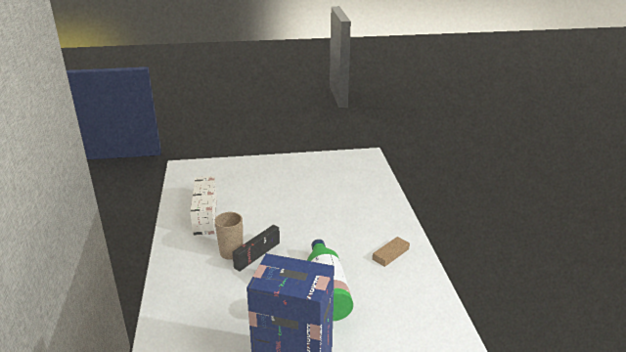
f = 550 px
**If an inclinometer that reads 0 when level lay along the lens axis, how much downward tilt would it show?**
Roughly 30 degrees

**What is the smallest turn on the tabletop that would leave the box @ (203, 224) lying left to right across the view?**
Roughly 83 degrees

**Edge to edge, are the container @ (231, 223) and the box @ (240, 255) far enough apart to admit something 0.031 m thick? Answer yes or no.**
No

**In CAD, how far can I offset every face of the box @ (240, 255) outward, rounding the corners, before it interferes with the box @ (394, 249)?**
Roughly 0.214 m

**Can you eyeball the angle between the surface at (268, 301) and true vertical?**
Roughly 0 degrees

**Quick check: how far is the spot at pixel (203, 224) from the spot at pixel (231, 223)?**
Roughly 0.086 m

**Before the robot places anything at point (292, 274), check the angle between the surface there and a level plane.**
Roughly 0 degrees

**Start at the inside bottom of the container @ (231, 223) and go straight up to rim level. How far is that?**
Roughly 0.081 m

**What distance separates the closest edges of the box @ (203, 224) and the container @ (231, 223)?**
Roughly 0.054 m

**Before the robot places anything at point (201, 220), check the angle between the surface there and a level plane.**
Roughly 90 degrees

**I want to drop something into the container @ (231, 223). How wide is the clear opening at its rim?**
Roughly 0.054 m

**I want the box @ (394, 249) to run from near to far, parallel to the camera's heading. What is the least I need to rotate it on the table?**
Roughly 45 degrees

